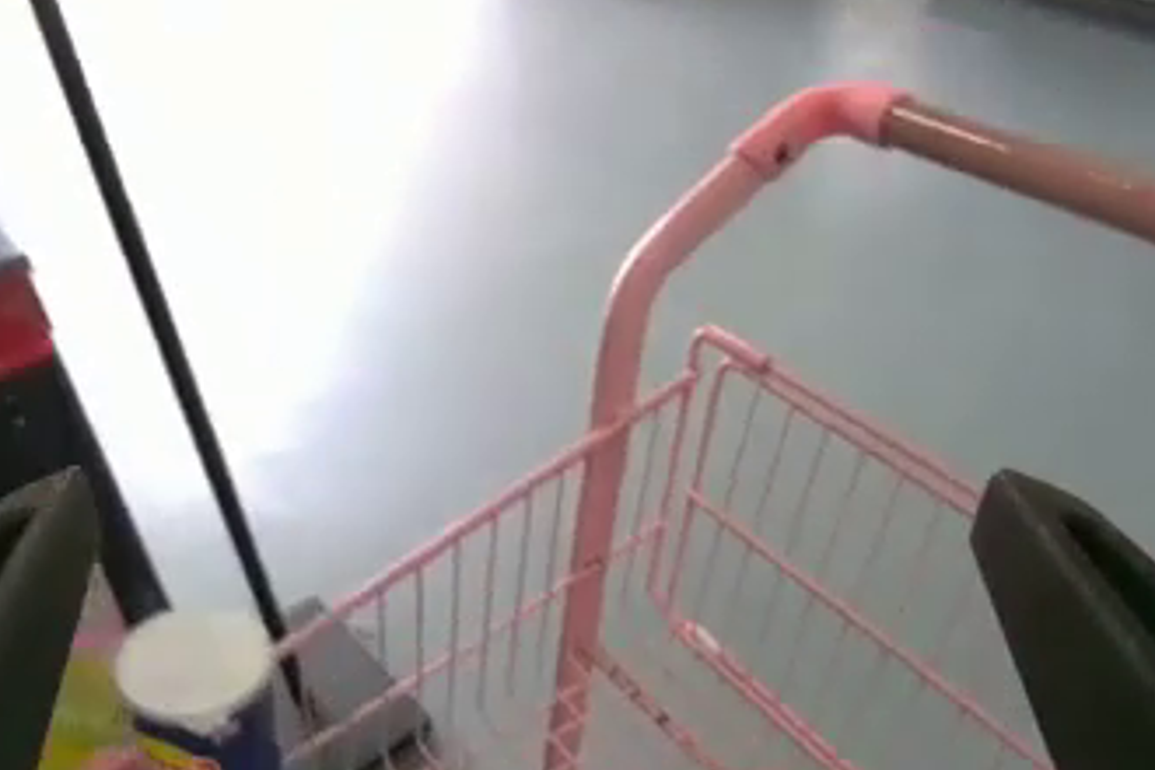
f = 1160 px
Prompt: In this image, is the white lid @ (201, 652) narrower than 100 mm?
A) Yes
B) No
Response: A) Yes

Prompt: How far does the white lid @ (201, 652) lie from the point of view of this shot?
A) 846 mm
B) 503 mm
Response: B) 503 mm

